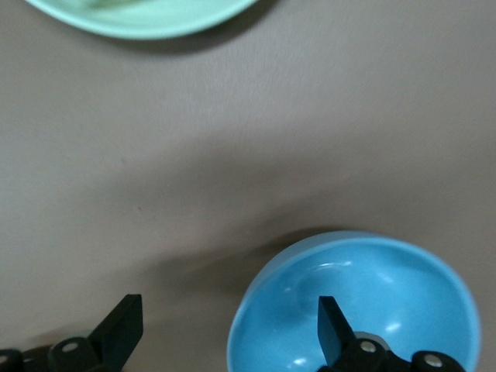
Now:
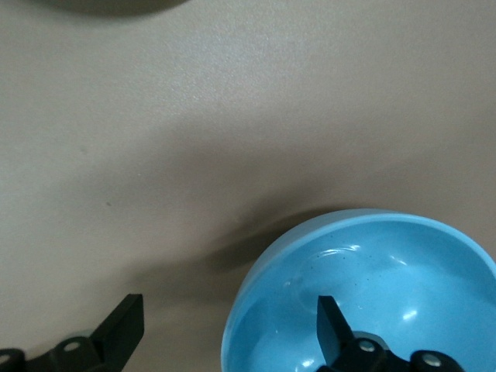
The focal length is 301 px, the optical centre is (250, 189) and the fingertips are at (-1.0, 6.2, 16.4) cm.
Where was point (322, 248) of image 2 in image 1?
[320, 262]
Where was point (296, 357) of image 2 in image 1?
[290, 355]
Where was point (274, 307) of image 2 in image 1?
[275, 310]
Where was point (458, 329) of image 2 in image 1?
[432, 340]
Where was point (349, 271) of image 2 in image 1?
[343, 284]
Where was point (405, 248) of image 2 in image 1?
[392, 268]
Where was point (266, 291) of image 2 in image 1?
[269, 297]
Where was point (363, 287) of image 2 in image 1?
[354, 299]
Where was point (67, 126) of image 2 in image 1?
[112, 141]
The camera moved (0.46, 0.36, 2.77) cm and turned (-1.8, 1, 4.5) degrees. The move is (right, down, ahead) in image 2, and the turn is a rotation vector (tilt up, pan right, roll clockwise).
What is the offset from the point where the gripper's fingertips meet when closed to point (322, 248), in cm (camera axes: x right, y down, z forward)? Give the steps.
Same point in image 1: (320, 262)
Lens distortion: small
Without the rotation = (320, 262) rotated by (1.8, -1, -4.5) degrees = (319, 246)
Parallax in x = 319 - 322 = -3 px, too small to triangulate
Depth ≈ 16.4 cm
Right of the camera = (x - centre x) × depth / focal length = (322 - 250) × 16.4 / 301 = 3.9 cm
Down from the camera = (y - centre y) × depth / focal length = (248 - 189) × 16.4 / 301 = 3.2 cm
From the fingertips = (right, down, depth) - fingertips = (3.9, 3.2, 16.4) - (-1.0, 6.2, 16.4) = (4.9, -3.0, 0.0) cm
Is that point where the fingertips would close? no
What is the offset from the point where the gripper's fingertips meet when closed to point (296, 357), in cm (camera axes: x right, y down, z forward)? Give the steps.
Same point in image 1: (290, 355)
Lens distortion: small
Without the rotation = (290, 355) rotated by (1.8, -1, -4.5) degrees = (296, 339)
Parallax in y = 339 - 357 = -18 px
Pixels from centre = 339 - 189 = 150 px
Depth = (focal length × move down - pixels from centre × move ahead) / parallax = (301 × 0.36 - 150 × 2.77) / (-18) = (108.36 - 415.5) / (-18) = -307.14 / (-18) = 17.1 cm
Right of the camera = (x - centre x) × depth / focal length = (296 - 250) × 17.1 / 301 = 2.6 cm
Down from the camera = (y - centre y) × depth / focal length = (357 - 189) × 17.1 / 301 = 9.5 cm
From the fingertips = (right, down, depth) - fingertips = (2.6, 9.5, 17.1) - (-1.0, 6.2, 16.4) = (3.6, 3.3, 0.7) cm
Is that point where the fingertips would close? no
